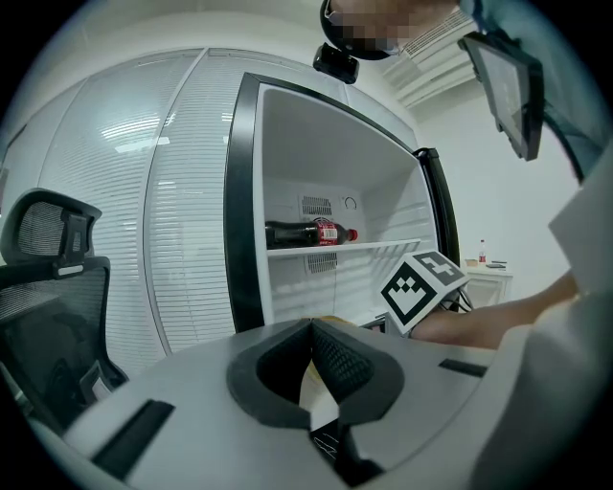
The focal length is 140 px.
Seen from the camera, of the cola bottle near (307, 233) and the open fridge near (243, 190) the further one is the cola bottle.
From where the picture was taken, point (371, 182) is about 385 mm away.
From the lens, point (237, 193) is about 96 mm away.
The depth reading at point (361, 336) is 77 mm.
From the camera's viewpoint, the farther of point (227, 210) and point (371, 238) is point (371, 238).
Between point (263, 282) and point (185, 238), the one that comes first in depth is point (263, 282).
